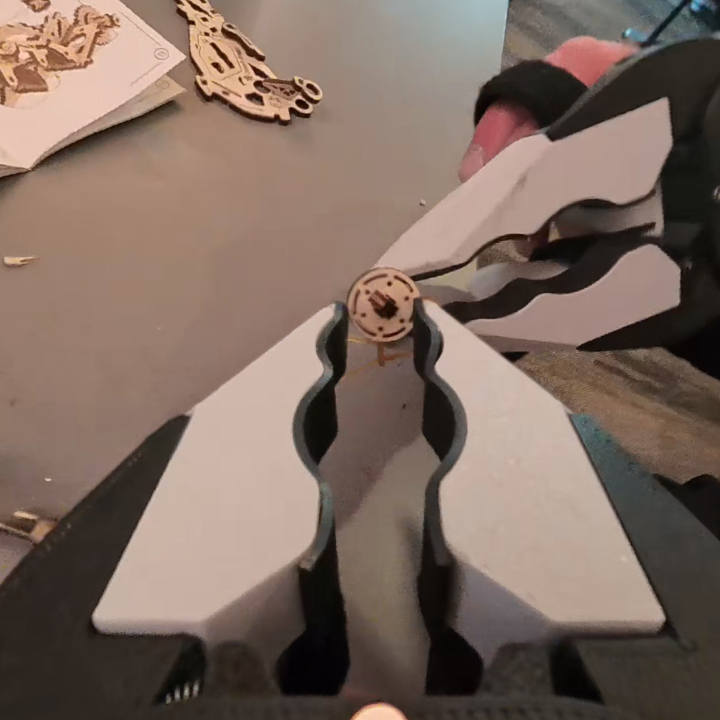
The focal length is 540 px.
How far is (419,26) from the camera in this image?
0.41 metres

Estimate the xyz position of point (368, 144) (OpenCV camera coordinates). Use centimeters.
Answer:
(0.6, -12.7, 32.3)

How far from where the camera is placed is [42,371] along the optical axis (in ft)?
0.63

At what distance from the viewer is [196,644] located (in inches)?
2.46

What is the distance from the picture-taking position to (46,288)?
0.677 ft

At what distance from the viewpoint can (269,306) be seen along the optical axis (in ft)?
0.80

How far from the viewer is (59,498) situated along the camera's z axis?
17.8cm

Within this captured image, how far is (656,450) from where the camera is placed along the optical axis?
1369mm

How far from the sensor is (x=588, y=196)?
0.16 m

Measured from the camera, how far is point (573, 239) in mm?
192

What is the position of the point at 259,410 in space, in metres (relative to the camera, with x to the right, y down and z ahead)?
(-0.017, 0.009, 0.096)

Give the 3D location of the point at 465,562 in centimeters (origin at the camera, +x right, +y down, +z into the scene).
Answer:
(1.4, 2.6, 6.9)
